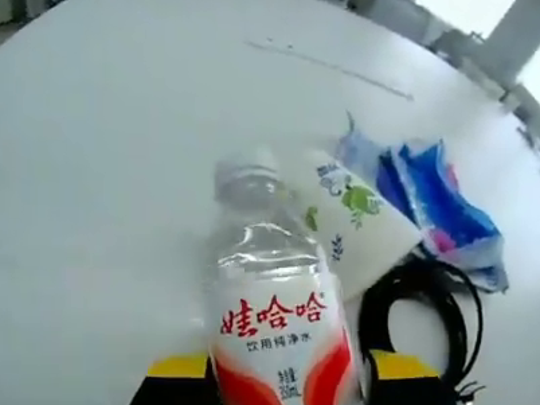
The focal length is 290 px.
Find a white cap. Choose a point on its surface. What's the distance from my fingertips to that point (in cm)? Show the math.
Where the fingertips would meet: pixel (276, 342), depth ≈ 12.4 cm
White cap: pixel (257, 162), depth ≈ 12.3 cm
Ahead = object depth - fingertip depth = 12.3 - 12.4 = -0.1 cm
Right of the fingertips ≈ -0.8 cm
Down from the fingertips ≈ -8.1 cm
Distance = √(ahead² + right² + down²) = √((-0.1)² + (-0.8)² + (-8.1)²) = 8.1 cm
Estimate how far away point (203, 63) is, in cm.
27.9
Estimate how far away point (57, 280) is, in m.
0.128
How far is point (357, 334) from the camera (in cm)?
17.2
